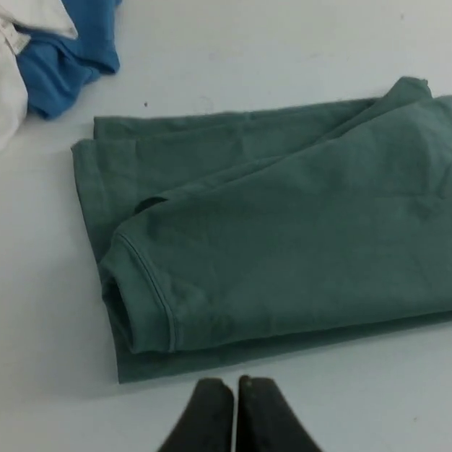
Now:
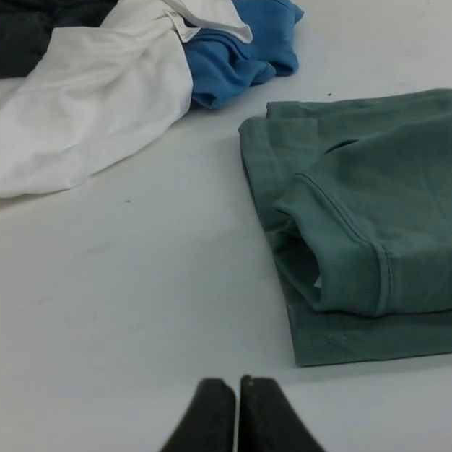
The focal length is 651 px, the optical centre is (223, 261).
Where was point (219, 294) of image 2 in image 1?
[64, 318]
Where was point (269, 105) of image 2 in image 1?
[96, 120]
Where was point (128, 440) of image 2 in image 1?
[10, 441]
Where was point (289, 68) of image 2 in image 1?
[112, 70]
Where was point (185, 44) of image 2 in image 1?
[18, 55]
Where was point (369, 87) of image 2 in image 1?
[178, 98]
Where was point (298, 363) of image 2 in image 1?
[120, 382]
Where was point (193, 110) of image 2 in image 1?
[29, 117]
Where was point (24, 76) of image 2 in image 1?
out of view
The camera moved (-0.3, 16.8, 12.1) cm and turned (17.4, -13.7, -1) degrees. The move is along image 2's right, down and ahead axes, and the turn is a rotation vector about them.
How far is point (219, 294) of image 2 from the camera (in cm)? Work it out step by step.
In image 1: (64, 318)
Lens distortion: small
Without the rotation = (64, 318) rotated by (-17.4, 13.7, 1) degrees = (215, 524)
Parallax in y = 524 - 294 = 230 px
Pixels from centre = 524 - 261 = 263 px
Depth = (focal length * move down - pixels from centre * move ahead) / parallax = (651 * 16.8 - 263 * 12.1) / 230 = (10936.8 - 3182.3) / 230 = 7754.5 / 230 = 33.7 cm
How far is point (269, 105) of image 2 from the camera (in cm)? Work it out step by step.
In image 1: (96, 120)
Lens distortion: small
Without the rotation = (96, 120) rotated by (-17.4, 13.7, 1) degrees = (256, 321)
Parallax in y = 321 - 105 = 216 px
Pixels from centre = 321 - 261 = 60 px
Depth = (focal length * move down - pixels from centre * move ahead) / parallax = (651 * 16.8 - 60 * 12.1) / 216 = (10936.8 - 726) / 216 = 10210.8 / 216 = 47.3 cm
